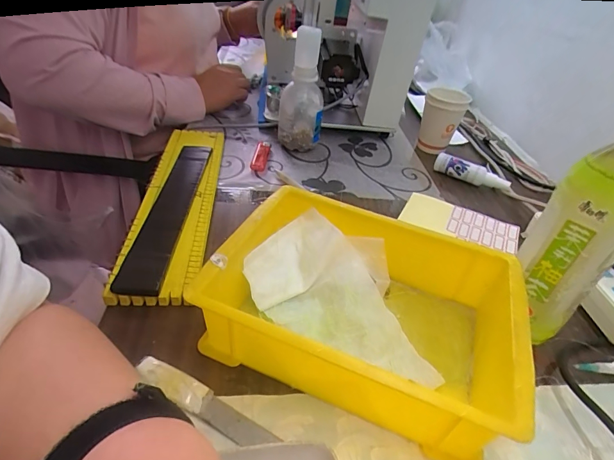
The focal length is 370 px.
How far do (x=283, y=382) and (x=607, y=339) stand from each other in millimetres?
315

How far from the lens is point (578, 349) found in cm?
35.6

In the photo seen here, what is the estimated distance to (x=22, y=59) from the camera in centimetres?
43.7

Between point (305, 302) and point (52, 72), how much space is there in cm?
41.0

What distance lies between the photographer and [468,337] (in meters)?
0.34

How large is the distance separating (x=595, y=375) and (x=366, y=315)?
0.21 metres

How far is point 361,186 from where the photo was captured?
55.0 centimetres

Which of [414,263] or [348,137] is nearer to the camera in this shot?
[414,263]

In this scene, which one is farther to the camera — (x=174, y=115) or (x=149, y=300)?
(x=174, y=115)

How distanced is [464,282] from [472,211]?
0.19 metres

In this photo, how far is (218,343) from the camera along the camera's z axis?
312mm

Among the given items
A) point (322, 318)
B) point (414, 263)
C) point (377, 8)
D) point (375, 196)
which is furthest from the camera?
point (377, 8)

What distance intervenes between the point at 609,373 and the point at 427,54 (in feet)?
2.57

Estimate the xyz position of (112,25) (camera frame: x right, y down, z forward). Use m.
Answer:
(-0.289, -0.304, 0.555)

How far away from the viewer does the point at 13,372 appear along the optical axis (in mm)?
207

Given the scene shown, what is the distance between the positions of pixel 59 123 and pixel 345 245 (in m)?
0.55

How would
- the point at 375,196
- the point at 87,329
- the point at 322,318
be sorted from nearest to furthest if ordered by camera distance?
the point at 87,329, the point at 322,318, the point at 375,196

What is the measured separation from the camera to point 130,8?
0.56m

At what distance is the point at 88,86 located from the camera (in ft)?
1.55

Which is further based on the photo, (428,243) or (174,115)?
(174,115)

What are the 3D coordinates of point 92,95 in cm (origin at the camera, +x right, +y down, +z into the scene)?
(-27.9, -17.6, 48.7)

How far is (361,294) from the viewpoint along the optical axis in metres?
0.35

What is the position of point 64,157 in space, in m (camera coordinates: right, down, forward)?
(-0.393, -0.118, 0.605)
